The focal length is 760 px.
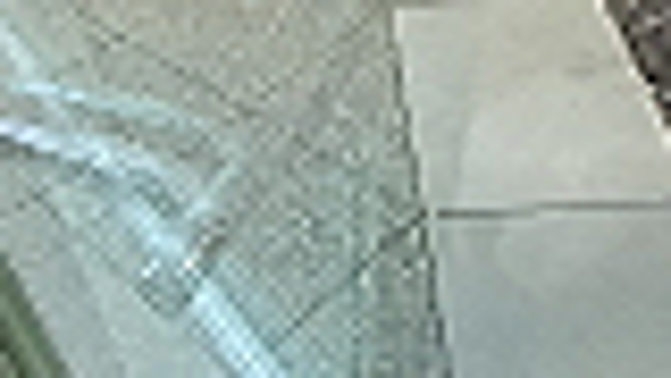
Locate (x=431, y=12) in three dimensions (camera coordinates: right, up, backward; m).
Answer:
(0.200, 0.383, -1.733)

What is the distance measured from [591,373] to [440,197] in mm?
385

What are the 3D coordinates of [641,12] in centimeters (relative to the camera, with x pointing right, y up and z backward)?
(61.2, 36.0, -171.4)

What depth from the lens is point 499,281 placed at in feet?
4.228

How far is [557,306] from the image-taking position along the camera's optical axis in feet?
4.123

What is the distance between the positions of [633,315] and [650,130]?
1.303 feet

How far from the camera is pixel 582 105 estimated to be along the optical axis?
1.535 metres

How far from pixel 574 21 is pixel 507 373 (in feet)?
2.756

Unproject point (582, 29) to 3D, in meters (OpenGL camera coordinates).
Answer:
(0.491, 0.324, -1.680)

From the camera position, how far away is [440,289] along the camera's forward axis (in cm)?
127.7

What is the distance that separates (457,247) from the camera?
1.335 meters

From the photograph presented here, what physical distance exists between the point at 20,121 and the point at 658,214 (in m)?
1.182

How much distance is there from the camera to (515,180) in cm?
142.6

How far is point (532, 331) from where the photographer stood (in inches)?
48.37

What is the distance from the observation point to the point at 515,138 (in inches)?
58.35

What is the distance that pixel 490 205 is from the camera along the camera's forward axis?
4.557ft
